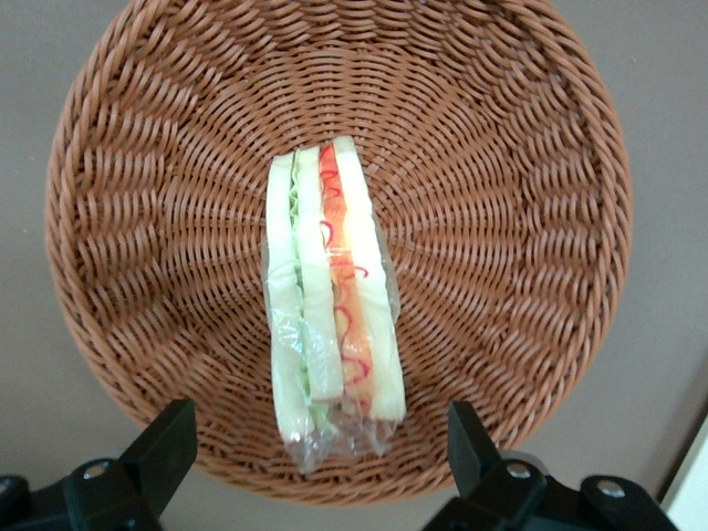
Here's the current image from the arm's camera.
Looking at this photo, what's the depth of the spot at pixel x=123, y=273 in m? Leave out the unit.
0.235

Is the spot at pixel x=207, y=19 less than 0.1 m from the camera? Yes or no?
no

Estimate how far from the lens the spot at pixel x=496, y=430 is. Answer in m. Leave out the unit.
0.229

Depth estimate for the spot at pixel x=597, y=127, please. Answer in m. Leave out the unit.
0.205

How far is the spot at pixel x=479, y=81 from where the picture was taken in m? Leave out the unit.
0.238

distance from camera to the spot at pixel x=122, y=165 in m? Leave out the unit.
0.224

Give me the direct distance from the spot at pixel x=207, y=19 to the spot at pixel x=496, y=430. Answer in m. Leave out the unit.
0.258

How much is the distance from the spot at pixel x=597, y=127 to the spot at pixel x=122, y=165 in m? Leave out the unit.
0.241

